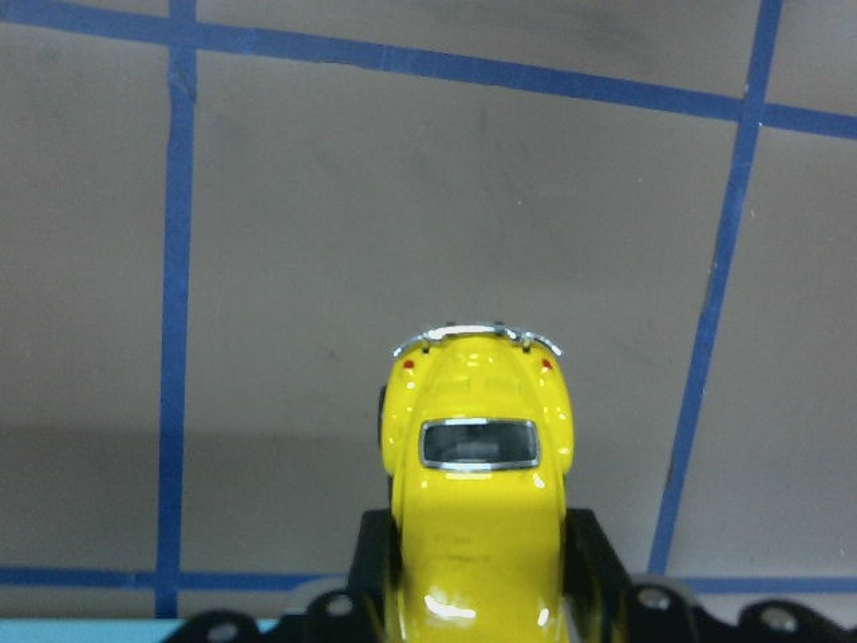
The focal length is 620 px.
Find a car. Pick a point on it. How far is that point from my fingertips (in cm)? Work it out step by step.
Where the fingertips would meet: pixel (478, 550), depth ≈ 16.0 cm
Car: pixel (477, 422), depth ≈ 13.6 cm
Forward = object depth - fingertip depth = 13.6 - 16.0 = -2.4 cm
Right of the fingertips ≈ -0.2 cm
Down from the fingertips ≈ -3.7 cm
Straight-line distance = √(forward² + right² + down²) = √((-2.4)² + (-0.2)² + (-3.7)²) = 4.4 cm
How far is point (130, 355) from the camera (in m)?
0.263
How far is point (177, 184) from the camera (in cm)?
25.1
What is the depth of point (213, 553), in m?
0.286
